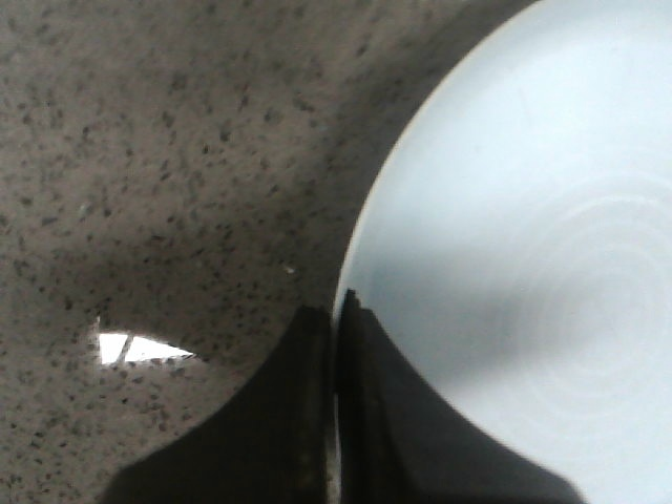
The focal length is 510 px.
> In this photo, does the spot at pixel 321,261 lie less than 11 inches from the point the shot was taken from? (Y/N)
Y.
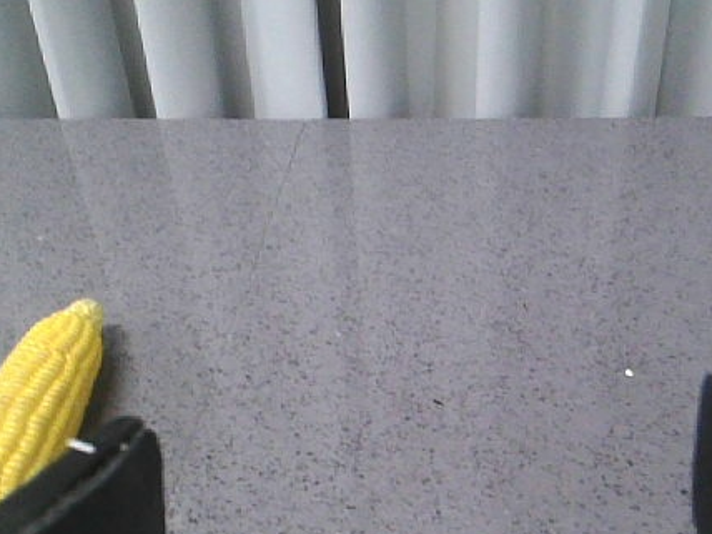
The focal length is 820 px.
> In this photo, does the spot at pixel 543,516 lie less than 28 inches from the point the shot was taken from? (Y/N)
Y.
